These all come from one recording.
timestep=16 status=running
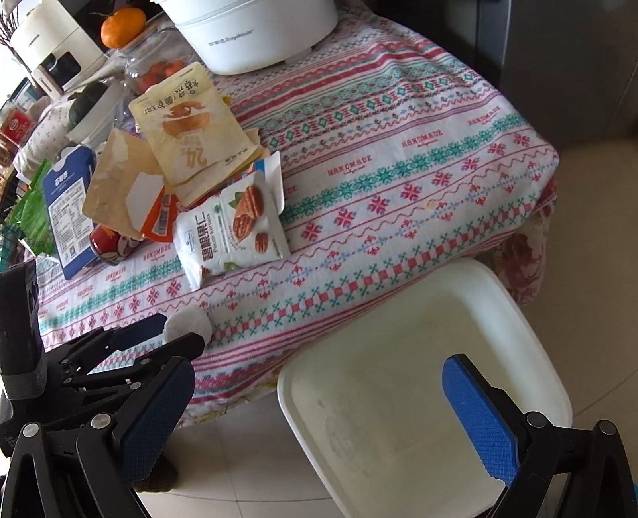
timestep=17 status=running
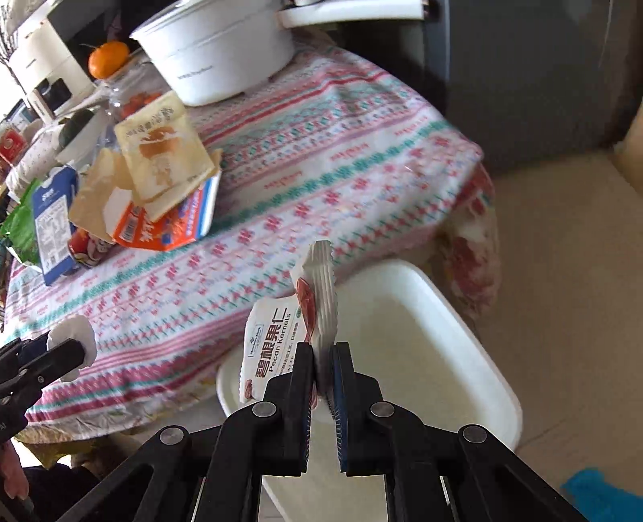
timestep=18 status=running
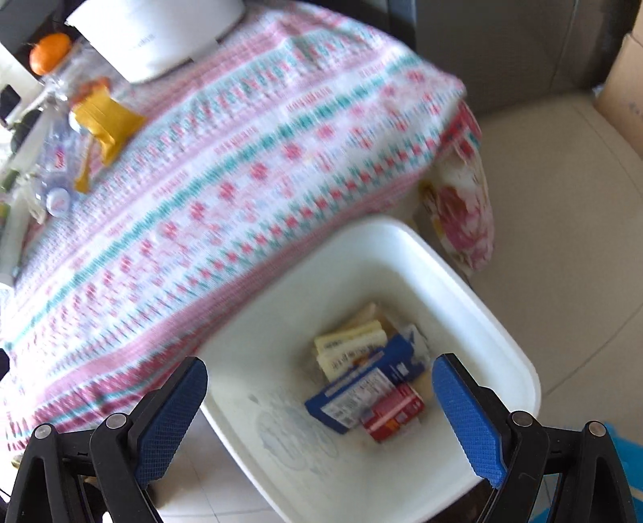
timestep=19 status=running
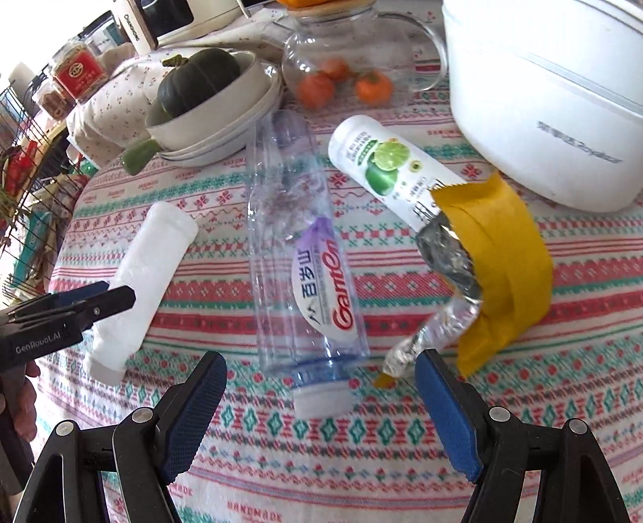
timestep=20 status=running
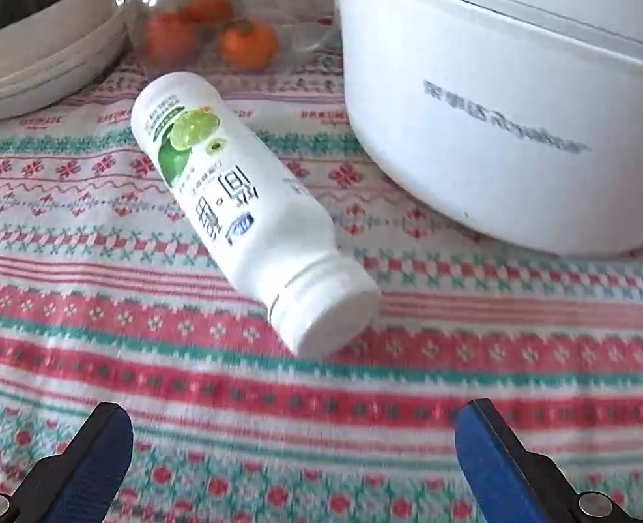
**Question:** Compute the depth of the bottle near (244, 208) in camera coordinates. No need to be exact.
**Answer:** 171 mm

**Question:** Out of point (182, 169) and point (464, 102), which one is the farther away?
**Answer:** point (182, 169)

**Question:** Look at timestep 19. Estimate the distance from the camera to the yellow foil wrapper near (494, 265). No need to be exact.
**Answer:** 110 mm

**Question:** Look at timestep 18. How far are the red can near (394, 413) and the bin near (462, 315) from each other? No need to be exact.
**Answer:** 195 mm

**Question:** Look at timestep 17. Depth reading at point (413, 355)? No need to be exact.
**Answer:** 349 mm

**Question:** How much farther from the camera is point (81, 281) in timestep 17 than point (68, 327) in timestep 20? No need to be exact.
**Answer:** 102 mm

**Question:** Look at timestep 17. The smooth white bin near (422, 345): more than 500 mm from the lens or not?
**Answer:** no

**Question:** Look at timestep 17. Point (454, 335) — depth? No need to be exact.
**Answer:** 233 mm

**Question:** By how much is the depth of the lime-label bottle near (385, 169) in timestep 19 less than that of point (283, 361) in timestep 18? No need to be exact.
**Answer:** 169 mm

